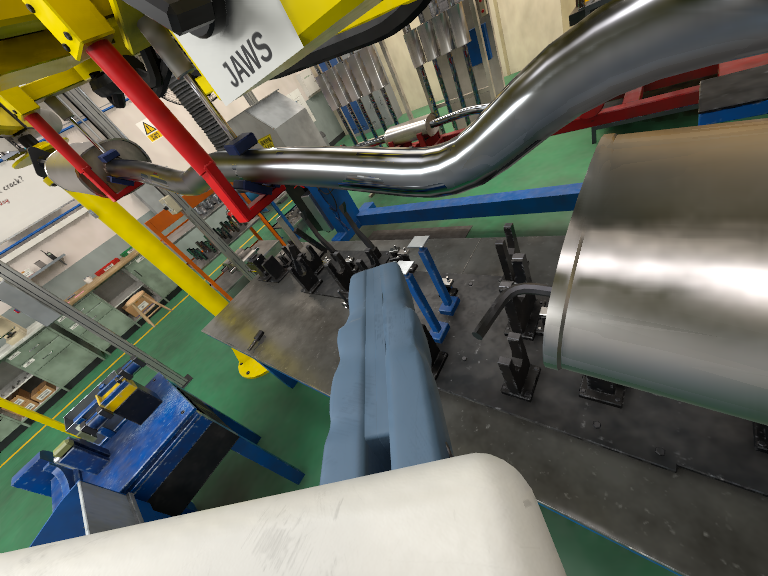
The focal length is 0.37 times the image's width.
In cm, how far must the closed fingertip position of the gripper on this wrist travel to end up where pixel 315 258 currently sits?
162.4

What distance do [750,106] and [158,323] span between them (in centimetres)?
573.3

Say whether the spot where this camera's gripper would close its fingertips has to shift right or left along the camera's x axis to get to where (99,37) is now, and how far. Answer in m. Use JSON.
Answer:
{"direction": "left", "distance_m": 0.307}

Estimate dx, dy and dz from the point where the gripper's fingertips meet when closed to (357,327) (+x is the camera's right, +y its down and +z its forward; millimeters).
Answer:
(-7, 13, -37)

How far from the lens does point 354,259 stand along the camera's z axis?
1.512m

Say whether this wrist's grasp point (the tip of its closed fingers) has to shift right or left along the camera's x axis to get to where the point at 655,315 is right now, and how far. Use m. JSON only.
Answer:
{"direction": "right", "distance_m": 0.157}

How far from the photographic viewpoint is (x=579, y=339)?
0.657 feet

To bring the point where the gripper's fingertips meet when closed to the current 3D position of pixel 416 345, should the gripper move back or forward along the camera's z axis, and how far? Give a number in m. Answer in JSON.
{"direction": "back", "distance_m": 0.047}

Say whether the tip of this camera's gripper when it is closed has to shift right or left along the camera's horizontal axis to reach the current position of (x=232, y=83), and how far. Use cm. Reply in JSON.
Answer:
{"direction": "left", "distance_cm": 8.5}

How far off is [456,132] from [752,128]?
6.896 feet

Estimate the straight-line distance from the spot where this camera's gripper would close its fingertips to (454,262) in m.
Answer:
1.176

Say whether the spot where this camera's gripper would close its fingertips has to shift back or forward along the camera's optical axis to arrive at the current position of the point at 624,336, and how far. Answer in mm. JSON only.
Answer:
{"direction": "forward", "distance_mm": 48}

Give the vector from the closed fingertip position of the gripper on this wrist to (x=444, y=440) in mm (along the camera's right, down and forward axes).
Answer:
(15, 33, -69)

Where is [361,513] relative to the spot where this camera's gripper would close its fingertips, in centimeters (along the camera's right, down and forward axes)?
(-0.2, 3.5, -8.9)

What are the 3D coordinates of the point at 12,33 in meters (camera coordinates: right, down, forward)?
(-0.517, -0.354, 0.430)

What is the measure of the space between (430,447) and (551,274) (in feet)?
3.567

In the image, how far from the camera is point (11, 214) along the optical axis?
4.174m

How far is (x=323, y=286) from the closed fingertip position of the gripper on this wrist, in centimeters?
148.9

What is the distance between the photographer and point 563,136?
309.0 centimetres

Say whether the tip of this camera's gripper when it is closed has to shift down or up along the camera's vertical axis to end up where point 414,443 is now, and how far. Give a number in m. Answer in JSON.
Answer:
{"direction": "down", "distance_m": 0.032}
